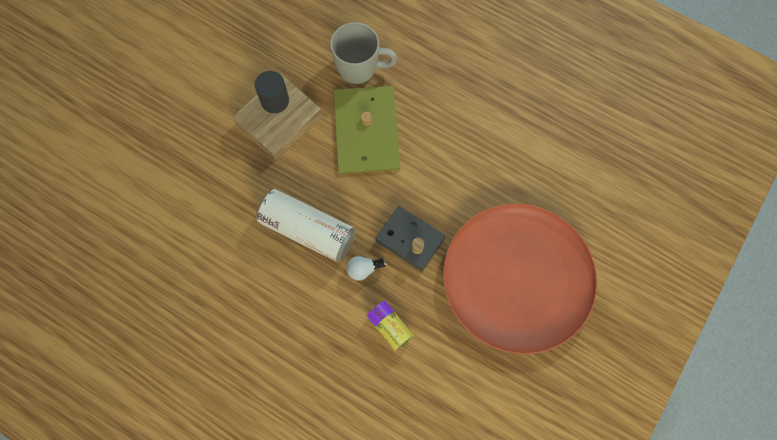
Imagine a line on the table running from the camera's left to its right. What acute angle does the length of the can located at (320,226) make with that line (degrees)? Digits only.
27
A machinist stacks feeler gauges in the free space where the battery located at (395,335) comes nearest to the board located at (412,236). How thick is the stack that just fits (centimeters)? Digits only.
7
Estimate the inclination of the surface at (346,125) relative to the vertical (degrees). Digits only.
90
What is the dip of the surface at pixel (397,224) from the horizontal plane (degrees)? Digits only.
0
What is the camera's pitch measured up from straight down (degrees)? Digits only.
17
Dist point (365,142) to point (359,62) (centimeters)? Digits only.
14
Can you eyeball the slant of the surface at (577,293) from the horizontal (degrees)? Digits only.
18
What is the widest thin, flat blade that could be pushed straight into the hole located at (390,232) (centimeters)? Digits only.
1
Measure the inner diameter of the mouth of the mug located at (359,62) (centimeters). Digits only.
7
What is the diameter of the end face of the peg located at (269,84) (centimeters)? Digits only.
4
